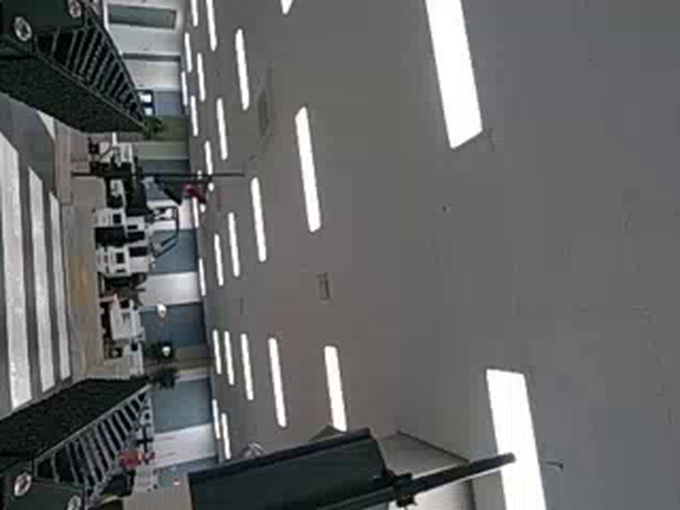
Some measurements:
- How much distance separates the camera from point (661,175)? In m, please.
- 1.512 m
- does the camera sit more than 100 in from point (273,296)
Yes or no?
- yes
